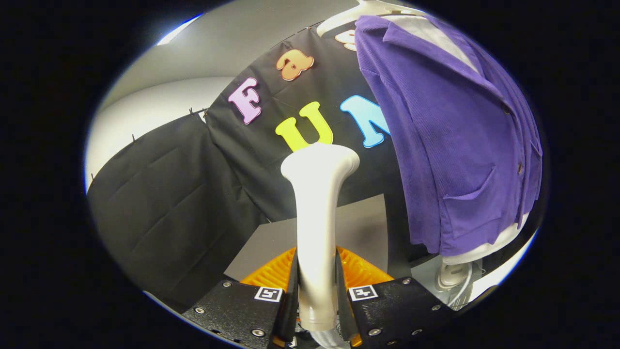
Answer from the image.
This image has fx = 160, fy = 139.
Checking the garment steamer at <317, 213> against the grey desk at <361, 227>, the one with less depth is the garment steamer.
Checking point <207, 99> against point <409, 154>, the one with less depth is point <409, 154>.
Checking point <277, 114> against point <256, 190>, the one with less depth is point <277, 114>.
